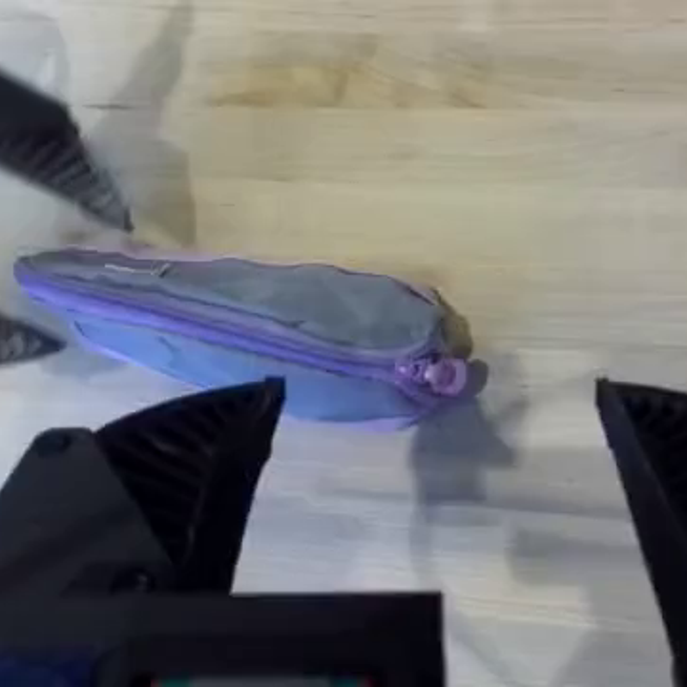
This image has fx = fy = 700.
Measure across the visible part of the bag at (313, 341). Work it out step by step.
Real size ≈ 20.0 cm
Endpoints: (70, 322), (466, 354)
Size in pixels = √((466 − 70)² + (354 − 322)²) = 397 px
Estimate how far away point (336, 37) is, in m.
0.42
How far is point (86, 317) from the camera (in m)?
0.32
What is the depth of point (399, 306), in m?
0.34
